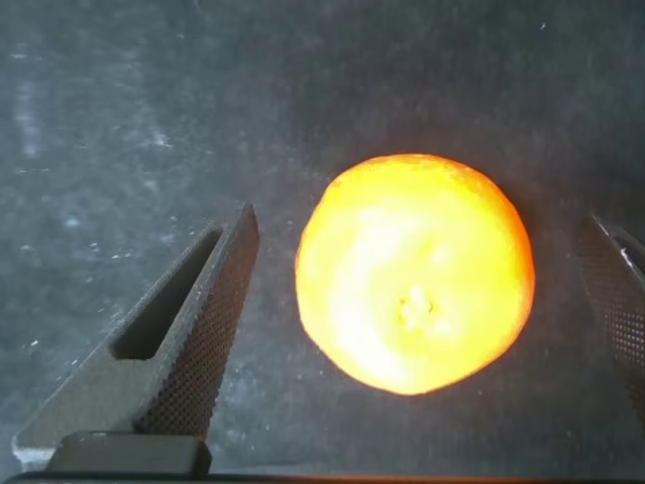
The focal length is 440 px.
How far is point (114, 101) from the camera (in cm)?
14.6
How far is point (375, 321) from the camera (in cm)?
11.9
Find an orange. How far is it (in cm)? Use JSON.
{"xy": [417, 269], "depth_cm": 11.3}
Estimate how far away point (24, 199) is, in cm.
16.0
